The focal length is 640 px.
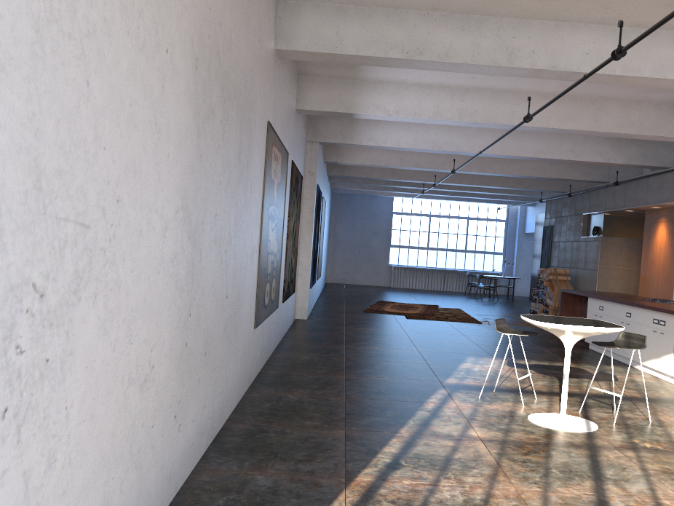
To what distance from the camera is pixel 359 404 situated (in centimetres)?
607

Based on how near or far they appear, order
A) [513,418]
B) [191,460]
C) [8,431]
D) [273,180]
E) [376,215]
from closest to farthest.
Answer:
[8,431], [191,460], [513,418], [273,180], [376,215]

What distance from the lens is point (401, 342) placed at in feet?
33.9

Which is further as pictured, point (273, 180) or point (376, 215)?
point (376, 215)

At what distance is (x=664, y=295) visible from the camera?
12.7 metres

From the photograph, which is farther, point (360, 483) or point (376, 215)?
point (376, 215)

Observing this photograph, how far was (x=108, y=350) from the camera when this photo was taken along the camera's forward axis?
2457mm

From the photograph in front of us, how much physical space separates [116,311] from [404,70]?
23.7ft

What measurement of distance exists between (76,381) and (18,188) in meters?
0.75

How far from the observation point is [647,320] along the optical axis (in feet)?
29.4

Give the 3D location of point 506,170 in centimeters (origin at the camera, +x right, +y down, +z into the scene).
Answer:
(407, -199, 1536)

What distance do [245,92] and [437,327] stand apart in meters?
8.48

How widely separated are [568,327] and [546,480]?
1580mm

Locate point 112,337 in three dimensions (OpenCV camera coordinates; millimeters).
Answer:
(-861, 325, 2496)

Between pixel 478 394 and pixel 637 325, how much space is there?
3776mm

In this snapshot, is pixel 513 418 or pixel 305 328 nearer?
pixel 513 418

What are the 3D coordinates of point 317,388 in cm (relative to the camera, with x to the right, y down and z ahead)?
(-20, 140, 664)

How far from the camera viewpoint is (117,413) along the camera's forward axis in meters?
2.61

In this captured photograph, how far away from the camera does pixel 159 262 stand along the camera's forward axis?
3056 millimetres

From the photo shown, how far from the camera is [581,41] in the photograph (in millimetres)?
6686

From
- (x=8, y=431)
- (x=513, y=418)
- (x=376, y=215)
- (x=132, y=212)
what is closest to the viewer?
(x=8, y=431)

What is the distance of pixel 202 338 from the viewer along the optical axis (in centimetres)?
414

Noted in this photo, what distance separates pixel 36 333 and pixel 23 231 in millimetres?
308
